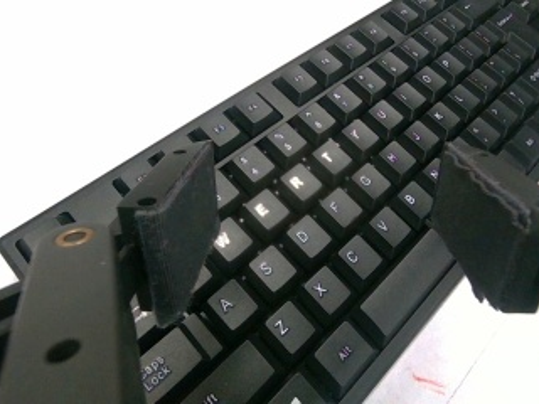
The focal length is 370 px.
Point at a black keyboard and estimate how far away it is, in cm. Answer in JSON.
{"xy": [484, 73], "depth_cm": 20.2}
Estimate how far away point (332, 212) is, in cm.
14.9
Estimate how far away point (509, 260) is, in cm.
7.7
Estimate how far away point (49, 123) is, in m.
0.168
